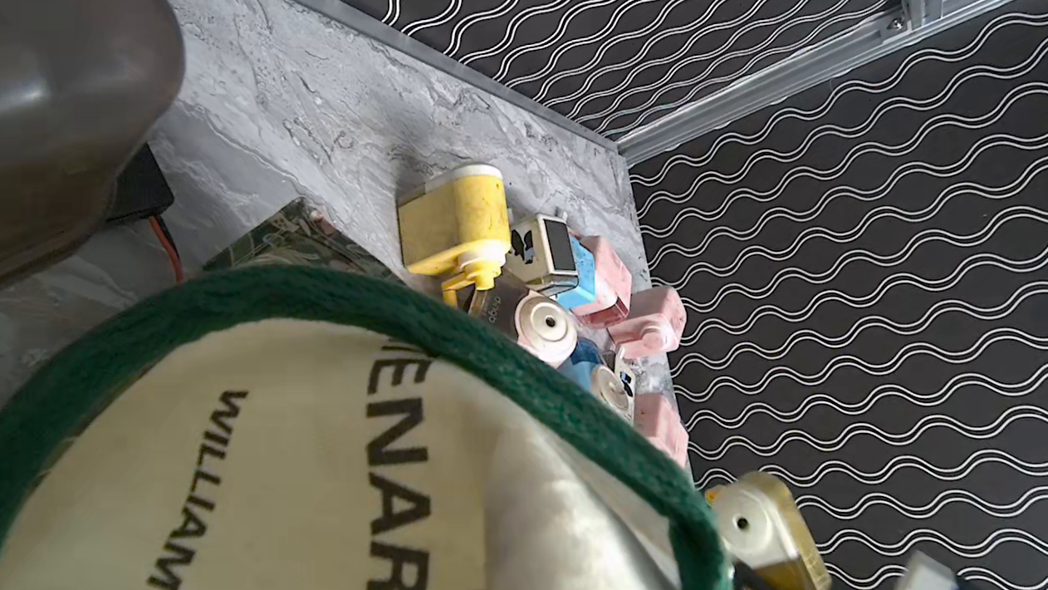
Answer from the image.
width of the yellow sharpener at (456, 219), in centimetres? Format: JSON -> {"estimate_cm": 8.8}
